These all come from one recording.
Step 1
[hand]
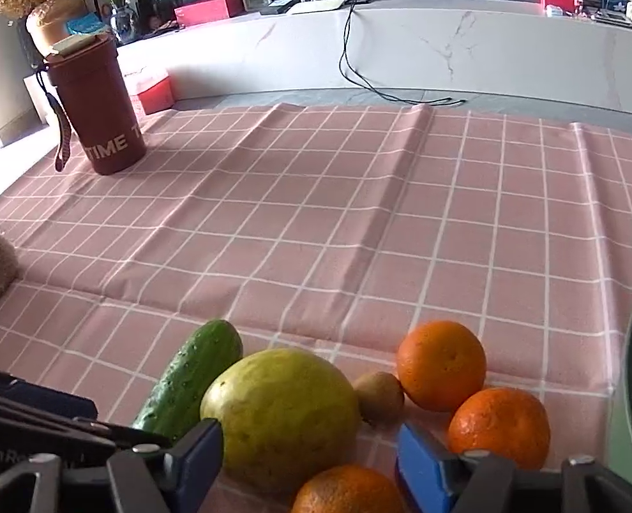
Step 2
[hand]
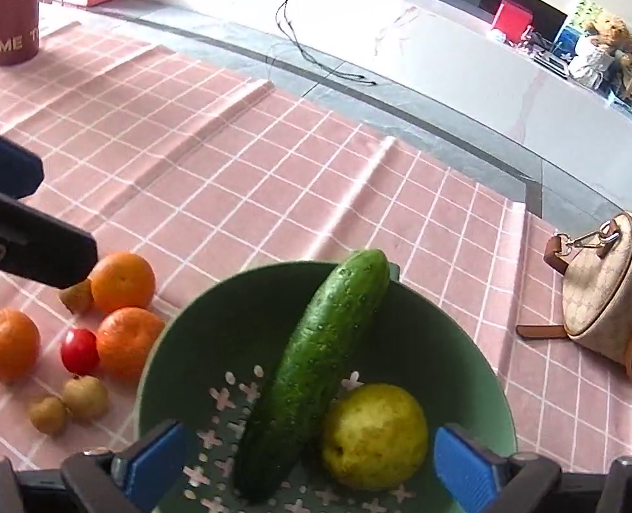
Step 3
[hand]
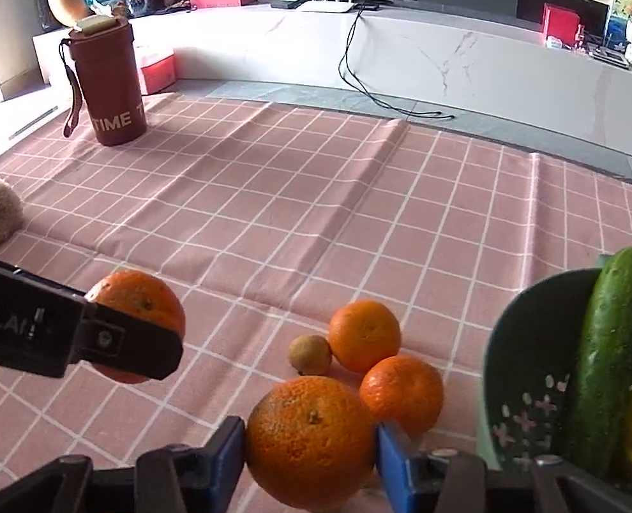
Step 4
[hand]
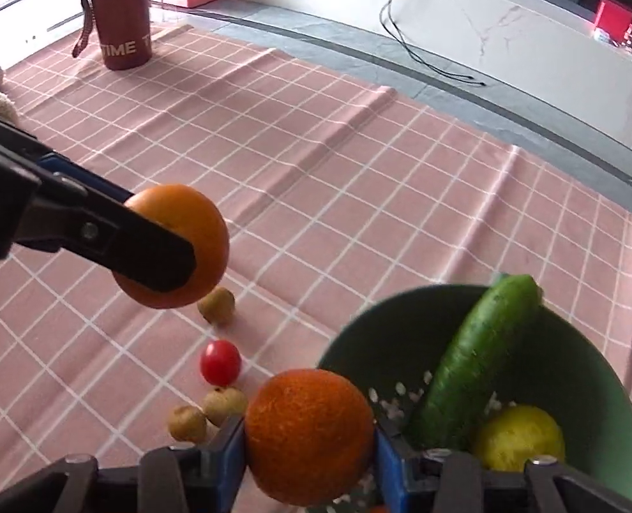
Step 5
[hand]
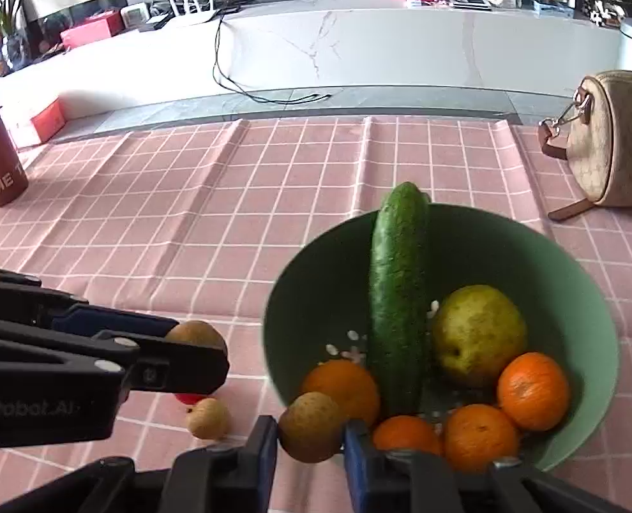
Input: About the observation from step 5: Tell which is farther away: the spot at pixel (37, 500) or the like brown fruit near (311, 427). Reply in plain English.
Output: Looks like the like brown fruit near (311, 427).
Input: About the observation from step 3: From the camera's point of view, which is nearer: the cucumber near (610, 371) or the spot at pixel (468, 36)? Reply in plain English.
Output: Closer: the cucumber near (610, 371)
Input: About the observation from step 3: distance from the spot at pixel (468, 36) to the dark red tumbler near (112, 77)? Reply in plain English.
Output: Around 51.1 inches.
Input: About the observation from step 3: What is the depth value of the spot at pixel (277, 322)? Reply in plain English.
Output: That's 12.6 inches.
